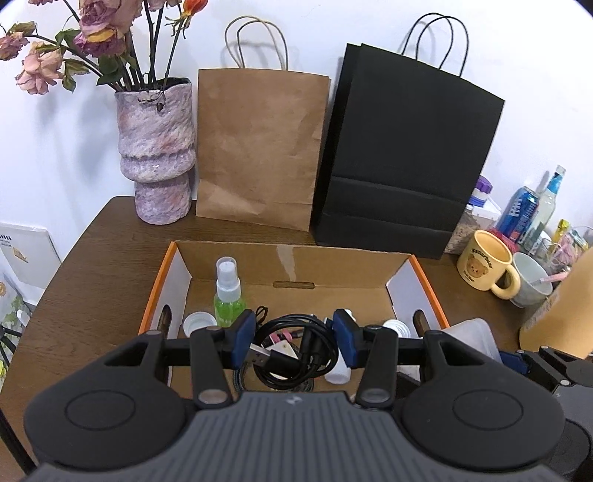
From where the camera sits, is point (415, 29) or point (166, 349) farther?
point (415, 29)

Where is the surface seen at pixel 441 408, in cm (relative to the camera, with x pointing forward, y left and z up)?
(5.0, -3.4, -3.7)

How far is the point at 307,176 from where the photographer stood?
441 millimetres

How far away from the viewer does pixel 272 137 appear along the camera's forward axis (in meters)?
0.405

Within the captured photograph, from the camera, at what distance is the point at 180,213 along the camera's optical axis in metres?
0.465

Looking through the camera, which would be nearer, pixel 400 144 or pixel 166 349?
pixel 166 349

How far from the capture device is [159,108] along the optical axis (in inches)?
12.20

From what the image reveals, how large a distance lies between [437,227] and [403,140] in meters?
0.178

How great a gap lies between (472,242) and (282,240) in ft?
1.155

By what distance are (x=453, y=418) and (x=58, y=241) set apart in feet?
3.156

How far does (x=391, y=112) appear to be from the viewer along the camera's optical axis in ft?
1.092

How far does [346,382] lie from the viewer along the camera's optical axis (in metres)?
0.277

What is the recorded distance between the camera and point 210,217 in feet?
1.594

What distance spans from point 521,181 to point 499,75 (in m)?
0.279

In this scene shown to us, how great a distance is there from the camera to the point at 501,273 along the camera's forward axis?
1.341 feet

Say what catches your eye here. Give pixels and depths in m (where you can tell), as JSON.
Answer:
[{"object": "coiled black USB cable", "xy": [301, 353]}, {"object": "orange-edged cardboard box", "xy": [285, 261], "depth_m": 0.365}]

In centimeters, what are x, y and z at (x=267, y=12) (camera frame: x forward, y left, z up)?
(31.6, 4.4, 36.9)

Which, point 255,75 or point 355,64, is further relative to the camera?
point 255,75
